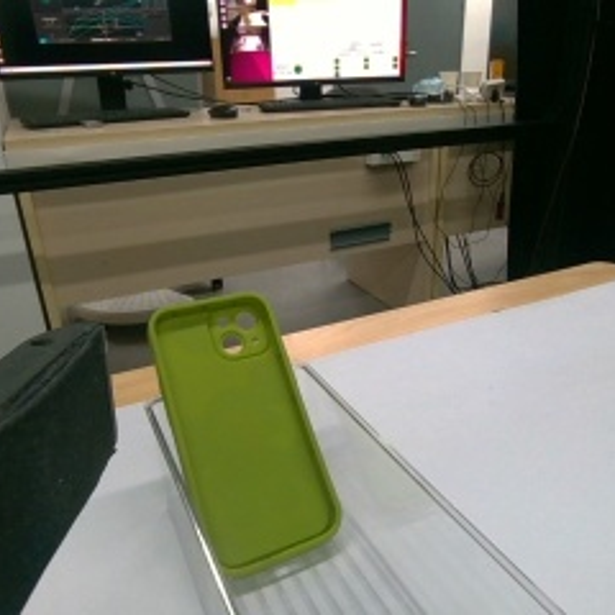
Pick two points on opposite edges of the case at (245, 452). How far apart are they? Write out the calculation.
Actual size ≈ 15.7 cm
Opposite edges: (193, 300), (285, 567)
Apparent size = √((285 − 193)² + (567 − 300)²) = 282 px
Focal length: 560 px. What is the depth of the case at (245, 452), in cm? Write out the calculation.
Depth = focal length × actual size ÷ apparent size = 560 × 15.7 ÷ 282 = 31.2 cm
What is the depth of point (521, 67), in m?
1.47
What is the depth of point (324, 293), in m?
2.31
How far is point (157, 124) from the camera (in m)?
1.48
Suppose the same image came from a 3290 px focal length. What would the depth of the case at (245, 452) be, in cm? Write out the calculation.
Depth = focal length × actual size ÷ apparent size = 3290 × 15.7 ÷ 282 = 183.2 cm
